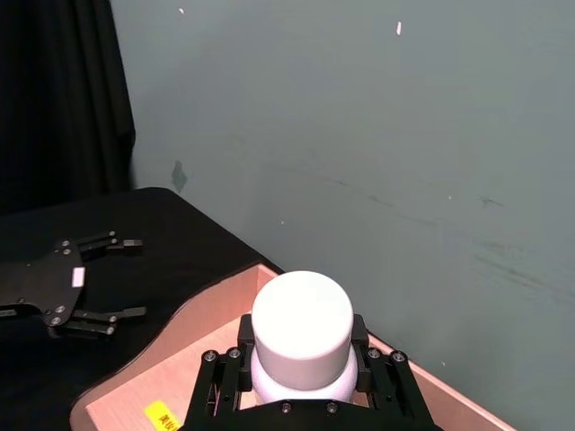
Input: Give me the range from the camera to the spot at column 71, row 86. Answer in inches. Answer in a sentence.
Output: Seen from the camera, the spot at column 71, row 86 lies at a depth of 32.4 inches.
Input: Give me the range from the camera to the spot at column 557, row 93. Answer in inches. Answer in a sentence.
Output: Seen from the camera, the spot at column 557, row 93 lies at a depth of 10.8 inches.
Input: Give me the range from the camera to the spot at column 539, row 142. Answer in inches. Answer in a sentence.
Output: Seen from the camera, the spot at column 539, row 142 lies at a depth of 11.5 inches.
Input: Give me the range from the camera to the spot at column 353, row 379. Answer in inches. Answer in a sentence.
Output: Seen from the camera, the spot at column 353, row 379 lies at a depth of 5.1 inches.
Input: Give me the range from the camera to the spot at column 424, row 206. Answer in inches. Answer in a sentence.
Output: Seen from the camera, the spot at column 424, row 206 lies at a depth of 15.0 inches.
